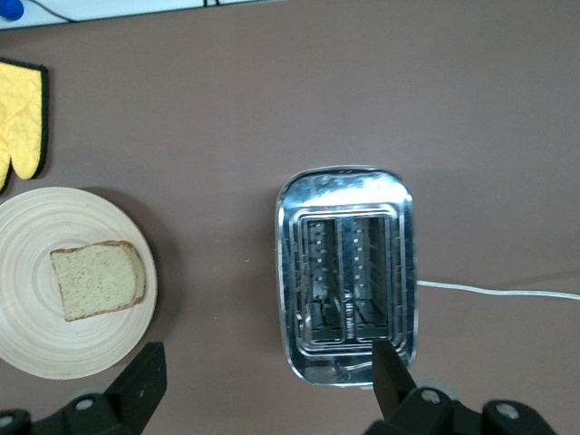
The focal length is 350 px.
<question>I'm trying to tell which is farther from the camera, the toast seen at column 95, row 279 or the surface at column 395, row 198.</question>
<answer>the toast seen at column 95, row 279</answer>
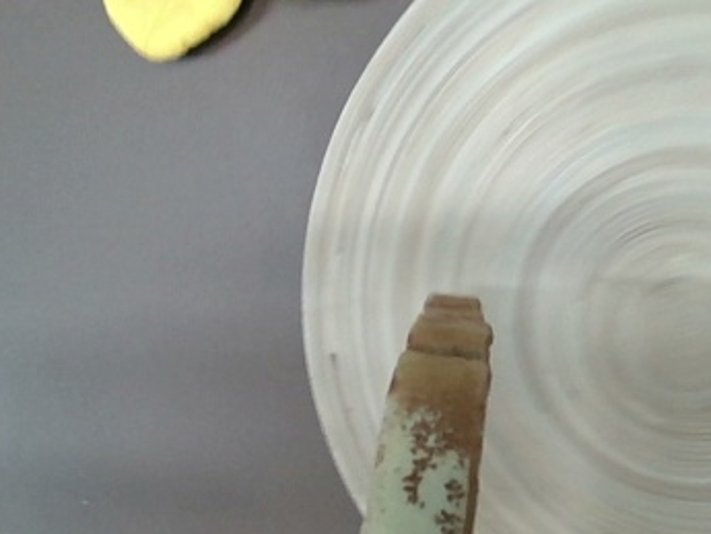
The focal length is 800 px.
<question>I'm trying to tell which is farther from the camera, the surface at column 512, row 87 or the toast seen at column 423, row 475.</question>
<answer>the surface at column 512, row 87</answer>
